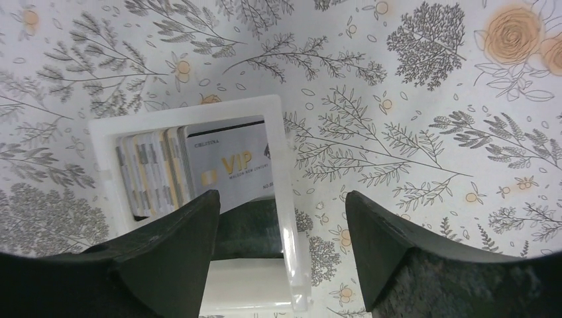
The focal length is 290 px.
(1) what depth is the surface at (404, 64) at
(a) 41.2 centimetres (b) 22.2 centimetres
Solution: (b)
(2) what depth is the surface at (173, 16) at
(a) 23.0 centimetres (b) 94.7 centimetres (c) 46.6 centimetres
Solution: (a)
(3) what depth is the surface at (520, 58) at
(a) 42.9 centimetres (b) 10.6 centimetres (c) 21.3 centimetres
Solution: (c)
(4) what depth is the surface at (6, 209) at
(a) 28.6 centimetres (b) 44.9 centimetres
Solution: (a)
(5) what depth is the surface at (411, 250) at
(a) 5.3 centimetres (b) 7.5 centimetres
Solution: (b)
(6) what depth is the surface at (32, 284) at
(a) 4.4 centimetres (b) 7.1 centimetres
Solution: (a)
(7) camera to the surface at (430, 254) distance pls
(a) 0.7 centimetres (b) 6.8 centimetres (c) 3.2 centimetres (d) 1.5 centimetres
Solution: (b)
